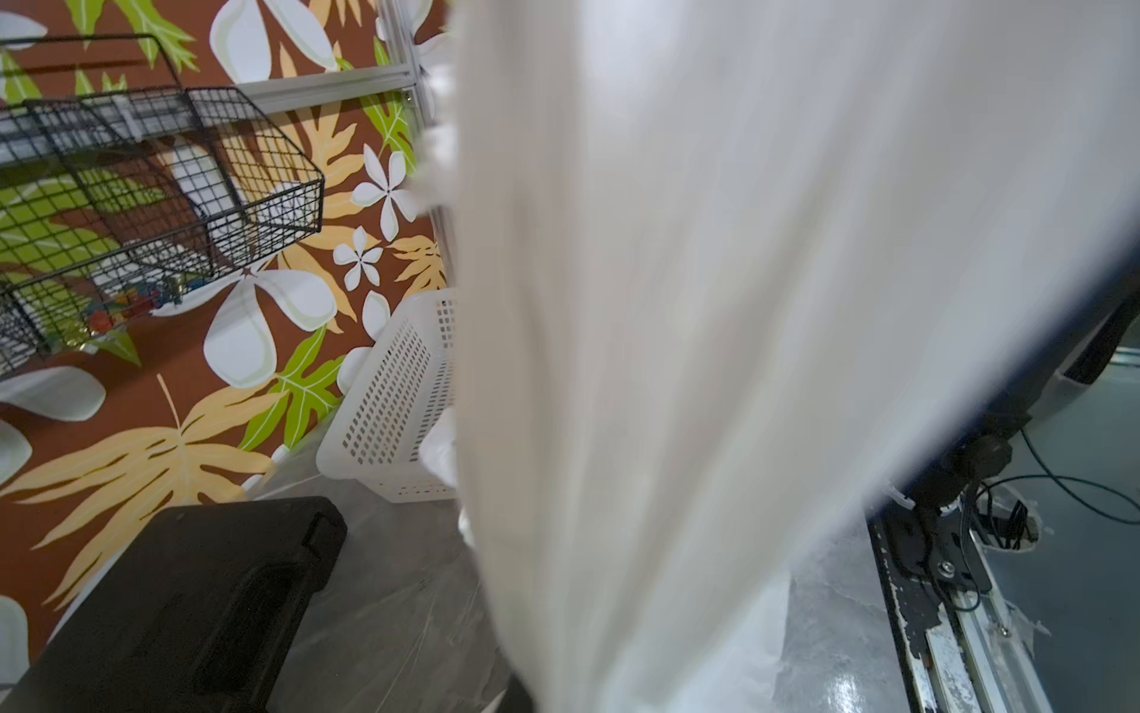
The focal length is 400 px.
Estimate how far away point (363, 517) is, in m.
0.471
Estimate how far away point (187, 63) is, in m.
0.415
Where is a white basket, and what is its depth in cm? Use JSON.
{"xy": [398, 397], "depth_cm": 55.7}
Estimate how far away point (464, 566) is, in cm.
41.9
